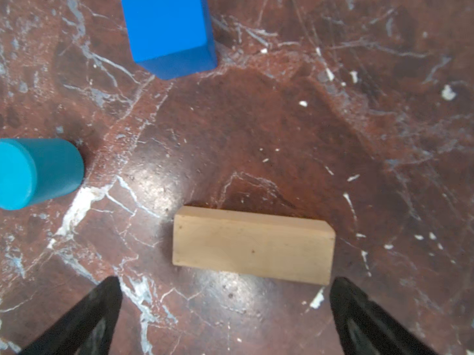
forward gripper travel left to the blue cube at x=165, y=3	0.036 m.
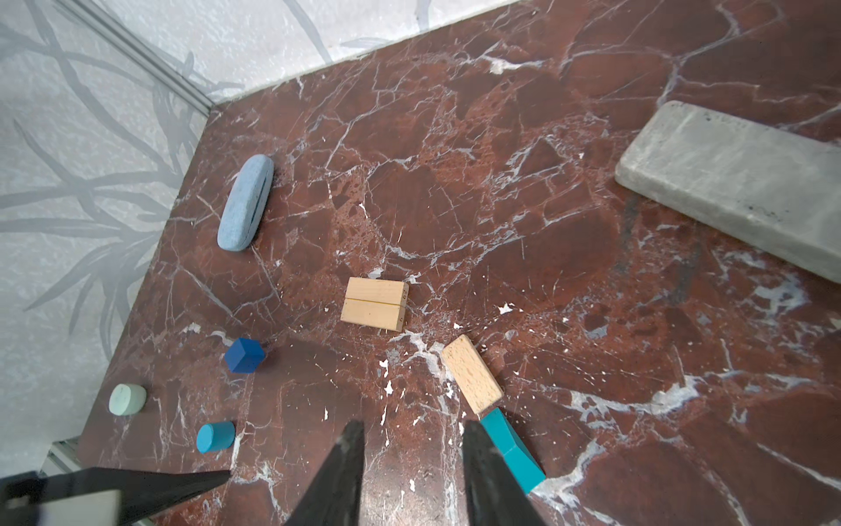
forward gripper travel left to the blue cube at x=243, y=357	0.225 m.
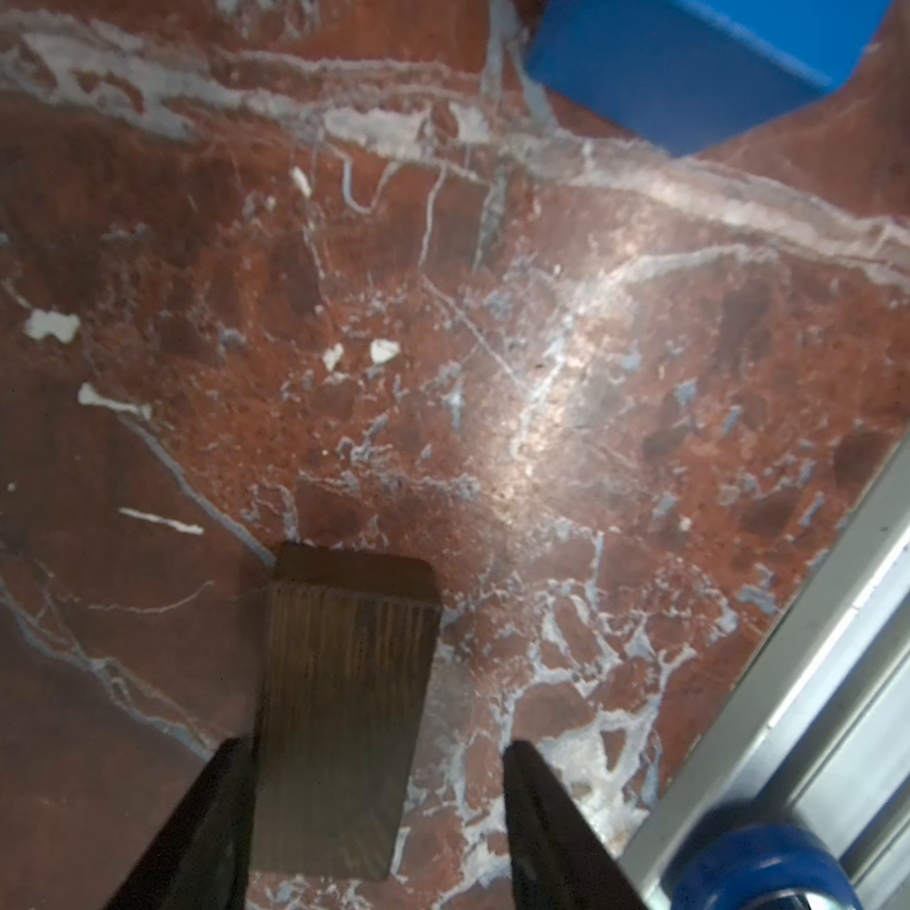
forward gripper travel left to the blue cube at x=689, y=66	0.015 m.
